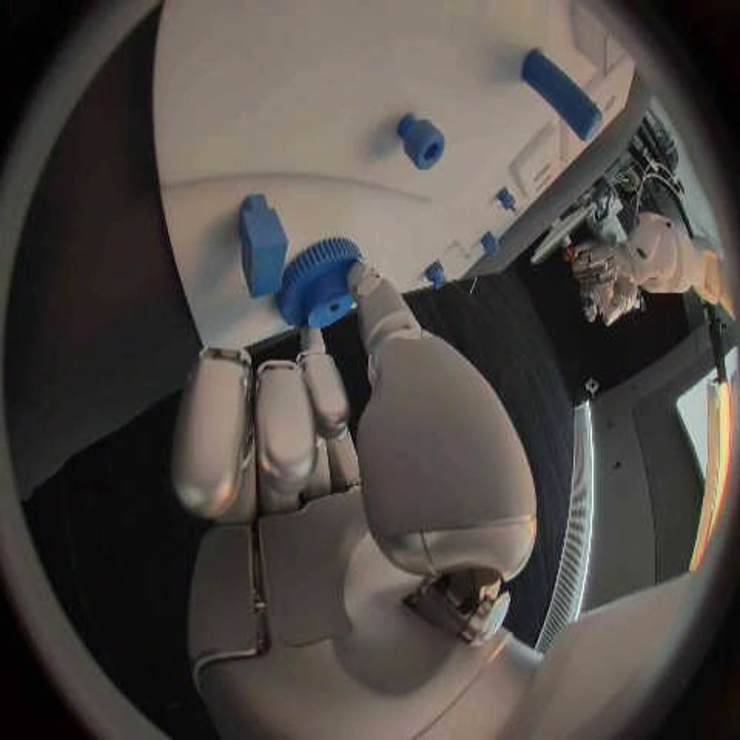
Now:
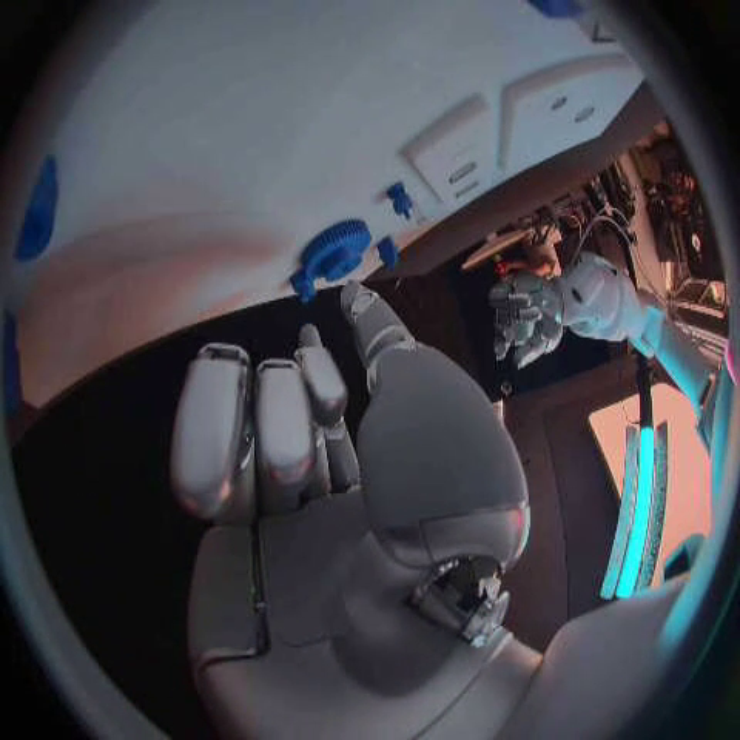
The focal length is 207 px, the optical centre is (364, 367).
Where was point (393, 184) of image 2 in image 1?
[500, 189]
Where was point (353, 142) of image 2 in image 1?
[491, 164]
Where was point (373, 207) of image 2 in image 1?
[488, 207]
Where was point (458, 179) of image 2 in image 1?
[539, 177]
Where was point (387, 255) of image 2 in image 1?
[491, 245]
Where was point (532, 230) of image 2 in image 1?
[593, 205]
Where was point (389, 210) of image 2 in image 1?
[498, 209]
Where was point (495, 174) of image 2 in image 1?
[561, 166]
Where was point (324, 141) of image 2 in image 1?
[480, 164]
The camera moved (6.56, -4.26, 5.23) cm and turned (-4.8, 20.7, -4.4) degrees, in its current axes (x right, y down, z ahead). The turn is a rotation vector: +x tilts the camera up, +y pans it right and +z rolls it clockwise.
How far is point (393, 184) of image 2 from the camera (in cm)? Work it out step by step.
Match in image 1: (500, 189)
Lens distortion: too large to triangulate
Estimated depth: about 12.1 cm
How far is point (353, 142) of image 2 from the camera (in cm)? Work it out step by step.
Match in image 1: (491, 164)
Lens distortion: too large to triangulate
Estimated depth: about 7.3 cm
